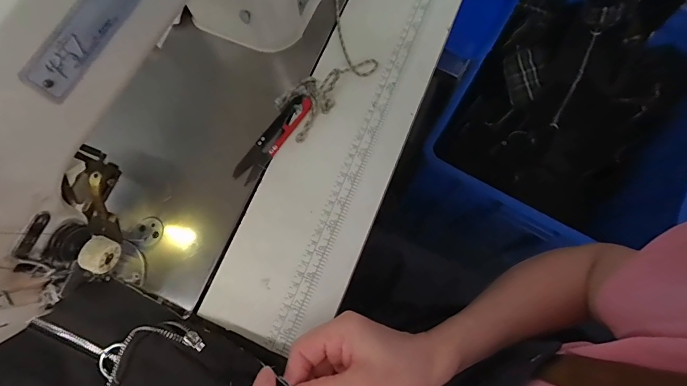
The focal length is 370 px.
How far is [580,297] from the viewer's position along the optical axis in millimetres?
338

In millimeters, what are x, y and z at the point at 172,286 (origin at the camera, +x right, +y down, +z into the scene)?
(-196, 108, 427)

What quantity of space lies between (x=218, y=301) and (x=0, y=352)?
176 millimetres

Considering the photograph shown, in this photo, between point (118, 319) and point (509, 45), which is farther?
point (509, 45)

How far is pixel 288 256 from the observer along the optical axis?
1.124ft

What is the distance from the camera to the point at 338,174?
362mm

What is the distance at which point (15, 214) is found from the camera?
18.7cm

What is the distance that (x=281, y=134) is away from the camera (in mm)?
368

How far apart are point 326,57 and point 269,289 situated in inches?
9.44

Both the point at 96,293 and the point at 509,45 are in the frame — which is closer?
the point at 96,293

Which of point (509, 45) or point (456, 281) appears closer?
point (456, 281)

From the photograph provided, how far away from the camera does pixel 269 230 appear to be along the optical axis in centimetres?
34.9

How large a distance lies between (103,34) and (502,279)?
0.35 m

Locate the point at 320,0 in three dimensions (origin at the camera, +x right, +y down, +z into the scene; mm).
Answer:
(-25, -210, 406)

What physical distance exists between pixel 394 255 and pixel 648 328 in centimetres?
27.1

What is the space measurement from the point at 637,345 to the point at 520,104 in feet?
2.74

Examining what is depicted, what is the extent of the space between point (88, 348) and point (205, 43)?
329mm

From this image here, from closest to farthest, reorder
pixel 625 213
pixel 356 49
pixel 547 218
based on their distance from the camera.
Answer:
pixel 356 49 → pixel 547 218 → pixel 625 213

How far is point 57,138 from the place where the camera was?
0.20 meters

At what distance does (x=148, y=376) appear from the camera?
0.964 feet

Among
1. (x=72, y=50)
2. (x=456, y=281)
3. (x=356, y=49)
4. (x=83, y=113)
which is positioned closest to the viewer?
(x=72, y=50)

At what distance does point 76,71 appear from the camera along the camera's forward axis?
18.5cm

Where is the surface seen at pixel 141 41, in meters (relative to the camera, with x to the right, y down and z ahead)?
(-0.117, -0.088, 0.216)
